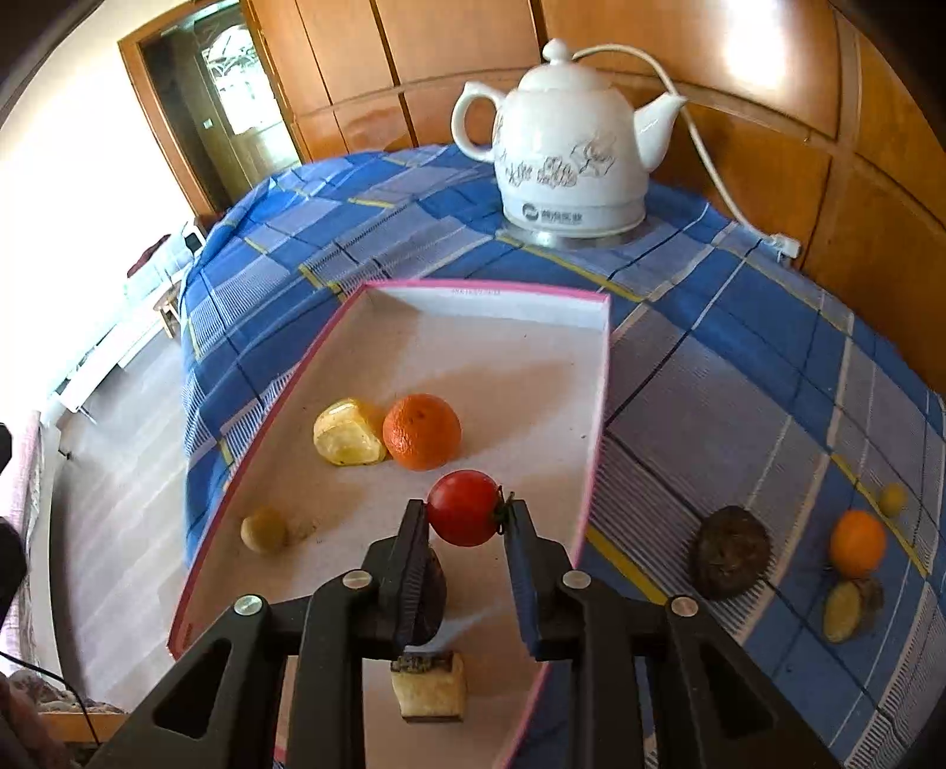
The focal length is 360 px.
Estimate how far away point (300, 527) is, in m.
0.19
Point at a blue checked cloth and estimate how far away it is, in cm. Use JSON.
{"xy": [738, 385], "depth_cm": 18.8}
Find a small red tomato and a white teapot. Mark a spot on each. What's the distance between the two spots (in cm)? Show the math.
Small red tomato: at (465, 507), depth ~ 11.0 cm
White teapot: at (570, 141), depth ~ 21.8 cm
Difference in the image plane ~ 25.6 cm
Depth difference = 21.8 - 11.0 = 10.8 cm
Straight-line distance = sqrt(difference in the image plane**2 + depth difference**2) = sqrt(25.6**2 + 10.8**2) = 27.8 cm
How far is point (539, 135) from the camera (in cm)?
22.5
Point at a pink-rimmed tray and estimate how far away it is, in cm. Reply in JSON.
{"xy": [490, 290], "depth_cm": 23.6}
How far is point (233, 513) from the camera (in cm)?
18.1
